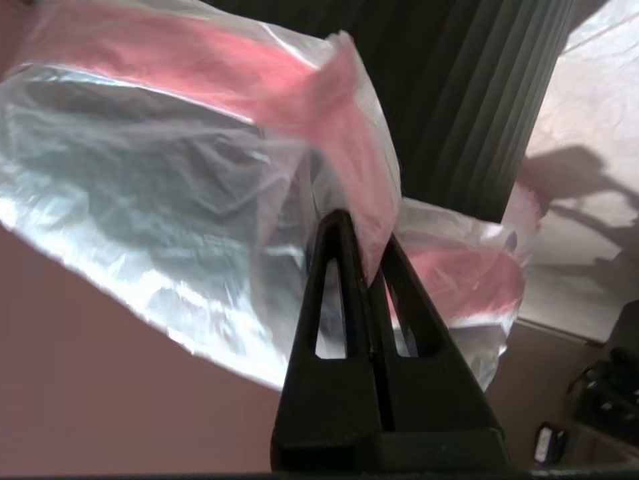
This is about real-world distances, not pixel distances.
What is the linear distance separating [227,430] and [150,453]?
0.406 feet

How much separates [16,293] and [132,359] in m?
0.193

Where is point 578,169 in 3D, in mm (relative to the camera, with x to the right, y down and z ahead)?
(282, -78, 466)

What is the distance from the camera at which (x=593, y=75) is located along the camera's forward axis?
0.348m

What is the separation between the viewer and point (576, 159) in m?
0.454

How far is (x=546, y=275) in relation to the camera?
811 millimetres

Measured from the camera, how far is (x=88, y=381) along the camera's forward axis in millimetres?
656

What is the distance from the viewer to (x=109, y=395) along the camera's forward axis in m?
0.665

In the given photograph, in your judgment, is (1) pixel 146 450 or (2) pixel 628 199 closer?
(2) pixel 628 199

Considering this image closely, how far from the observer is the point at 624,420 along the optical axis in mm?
437

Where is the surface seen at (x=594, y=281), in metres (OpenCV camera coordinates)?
(0.471, 0.070, 0.730)

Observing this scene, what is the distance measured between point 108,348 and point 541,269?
2.516ft

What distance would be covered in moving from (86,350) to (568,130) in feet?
2.318

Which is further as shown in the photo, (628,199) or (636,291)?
(636,291)

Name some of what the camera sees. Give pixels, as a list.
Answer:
- full trash bag (174, 219)

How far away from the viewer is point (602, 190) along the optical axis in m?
0.480

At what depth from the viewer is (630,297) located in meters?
0.716
